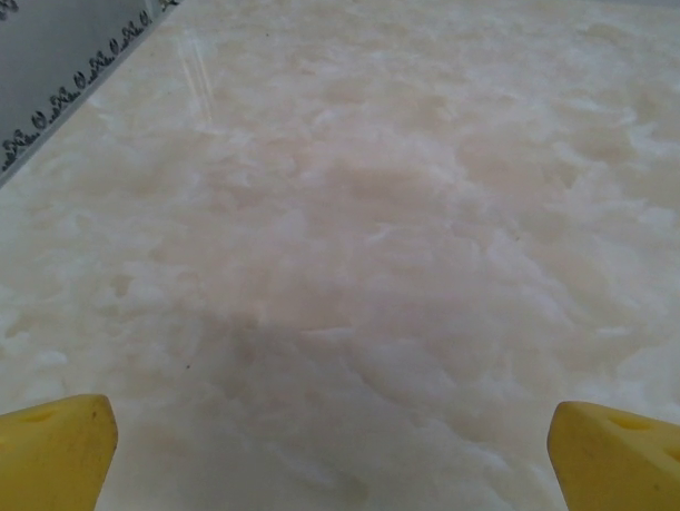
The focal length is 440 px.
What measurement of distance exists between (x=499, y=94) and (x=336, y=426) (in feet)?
0.831

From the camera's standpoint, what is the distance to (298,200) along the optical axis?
0.827 ft

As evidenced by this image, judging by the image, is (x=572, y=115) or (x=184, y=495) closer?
(x=184, y=495)

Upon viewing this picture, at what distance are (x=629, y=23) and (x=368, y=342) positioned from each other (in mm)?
362

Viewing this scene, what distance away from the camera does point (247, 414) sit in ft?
0.595

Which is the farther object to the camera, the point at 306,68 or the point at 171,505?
the point at 306,68

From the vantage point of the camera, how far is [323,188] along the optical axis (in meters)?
0.258

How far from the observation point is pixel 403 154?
10.83 inches

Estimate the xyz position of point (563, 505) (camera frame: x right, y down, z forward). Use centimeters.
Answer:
(8.3, 9.3, 16.2)

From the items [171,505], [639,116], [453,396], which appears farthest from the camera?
[639,116]

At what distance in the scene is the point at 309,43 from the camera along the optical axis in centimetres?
35.3

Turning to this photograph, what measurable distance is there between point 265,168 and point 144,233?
8.0 cm

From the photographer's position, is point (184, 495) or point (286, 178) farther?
point (286, 178)

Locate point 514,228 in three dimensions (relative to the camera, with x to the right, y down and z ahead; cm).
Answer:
(9.5, -1.4, 24.0)

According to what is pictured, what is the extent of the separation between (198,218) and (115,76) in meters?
0.169

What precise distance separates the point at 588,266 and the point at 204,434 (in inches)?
7.89

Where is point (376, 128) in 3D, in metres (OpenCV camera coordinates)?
(0.024, -0.083, 0.289)

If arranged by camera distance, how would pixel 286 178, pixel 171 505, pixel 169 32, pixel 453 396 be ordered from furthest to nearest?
pixel 169 32
pixel 286 178
pixel 453 396
pixel 171 505

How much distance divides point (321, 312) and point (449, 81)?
0.685ft

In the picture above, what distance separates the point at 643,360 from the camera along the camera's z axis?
0.196 m

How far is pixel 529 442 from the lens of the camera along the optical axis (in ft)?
0.575

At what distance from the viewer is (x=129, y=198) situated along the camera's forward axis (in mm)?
254

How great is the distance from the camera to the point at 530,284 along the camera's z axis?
0.717 ft
